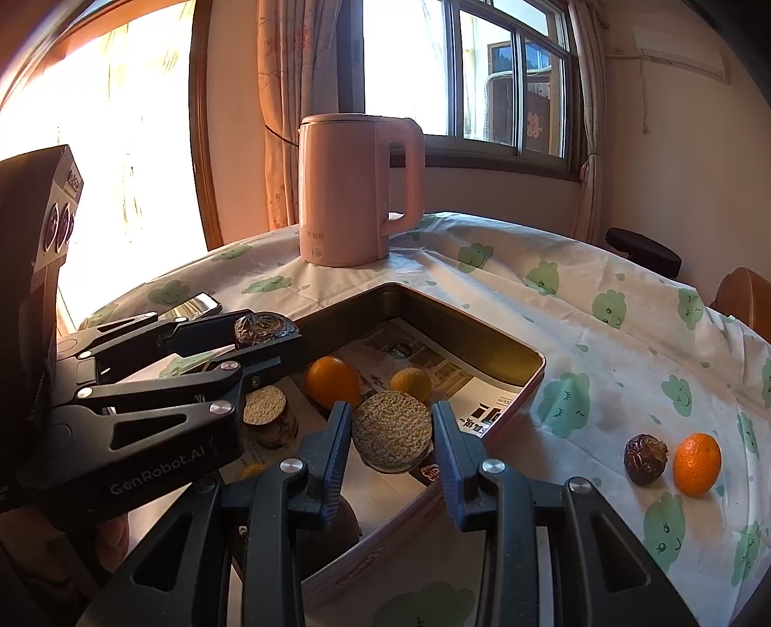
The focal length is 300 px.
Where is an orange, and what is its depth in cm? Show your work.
Pixel: (330, 379)
Endpoints: (305, 383), (358, 380)
Size in the image = √((358 - 305)² + (383 - 380)²) = 53 px
Real size ≈ 3.5 cm
Distance from the camera = focal length · real size / size in the image = 300 · 3.5 / 53 = 19.8 cm
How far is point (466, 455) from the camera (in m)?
0.083
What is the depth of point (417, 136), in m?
0.308
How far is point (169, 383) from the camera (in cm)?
8.0
